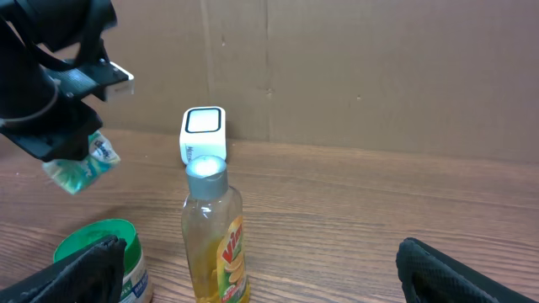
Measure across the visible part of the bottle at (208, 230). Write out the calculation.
Real size ≈ 4.7 cm
Edge pixels: (183, 233), (241, 227)
Apparent size = √((241 - 183)² + (233 - 227)²) = 58 px
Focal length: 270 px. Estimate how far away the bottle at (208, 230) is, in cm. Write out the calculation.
Depth = focal length × real size / apparent size = 270 × 4.7 / 58 = 21.9 cm
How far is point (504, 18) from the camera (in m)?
0.449
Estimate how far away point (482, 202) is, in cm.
42.5
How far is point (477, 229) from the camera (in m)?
0.370
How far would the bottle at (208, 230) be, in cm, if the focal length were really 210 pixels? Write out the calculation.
Depth = focal length × real size / apparent size = 210 × 4.7 / 58 = 17.0 cm
